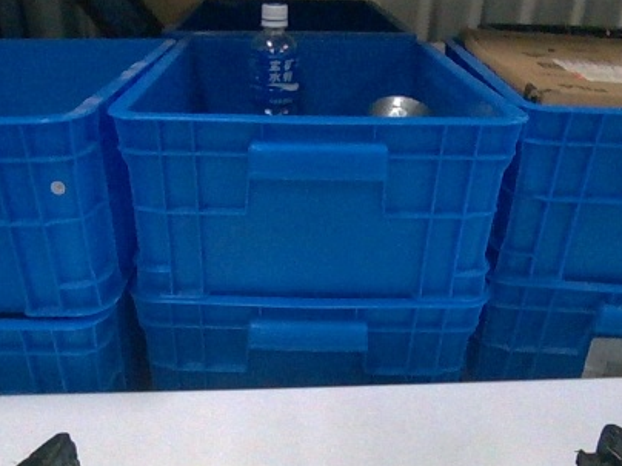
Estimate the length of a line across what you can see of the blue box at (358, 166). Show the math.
Actual size ≈ 28.6 cm
Edge pixels: (130, 166), (505, 166)
Apparent size = 505 − 130 = 375 px
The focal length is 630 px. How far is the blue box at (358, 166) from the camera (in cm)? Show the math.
Depth = focal length × actual size ÷ apparent size = 630 × 28.6 ÷ 375 = 48.0 cm
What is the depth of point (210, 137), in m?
0.459
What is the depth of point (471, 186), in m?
0.484
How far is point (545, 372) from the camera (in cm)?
61.9
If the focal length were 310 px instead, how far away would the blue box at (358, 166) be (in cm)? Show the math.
Depth = focal length × actual size ÷ apparent size = 310 × 28.6 ÷ 375 = 23.6 cm
